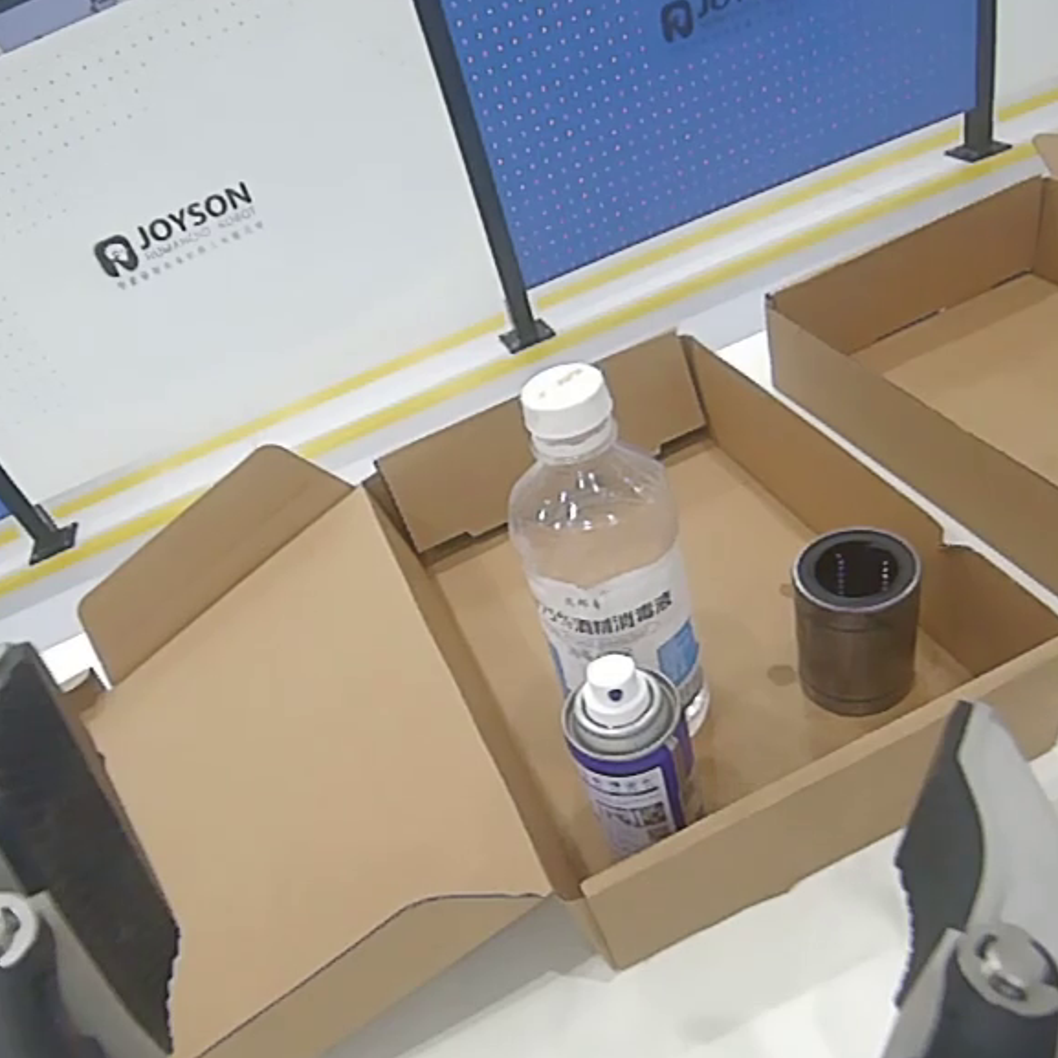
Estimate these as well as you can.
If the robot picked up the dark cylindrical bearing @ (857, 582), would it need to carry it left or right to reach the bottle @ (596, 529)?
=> left
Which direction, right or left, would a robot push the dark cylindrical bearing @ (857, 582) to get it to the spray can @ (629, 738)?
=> left
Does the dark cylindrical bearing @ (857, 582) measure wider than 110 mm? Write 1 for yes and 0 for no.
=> 0
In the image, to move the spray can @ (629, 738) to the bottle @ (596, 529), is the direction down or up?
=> up
